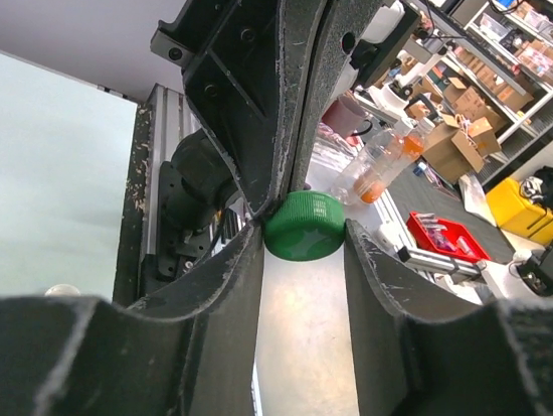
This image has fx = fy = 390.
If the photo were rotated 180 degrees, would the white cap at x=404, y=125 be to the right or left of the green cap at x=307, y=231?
left
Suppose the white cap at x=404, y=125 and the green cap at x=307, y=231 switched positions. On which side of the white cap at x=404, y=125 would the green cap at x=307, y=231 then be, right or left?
right
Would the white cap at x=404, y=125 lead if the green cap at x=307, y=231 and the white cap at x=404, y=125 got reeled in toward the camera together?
no
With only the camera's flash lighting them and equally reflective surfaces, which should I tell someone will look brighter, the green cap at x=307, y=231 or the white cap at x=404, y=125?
the green cap
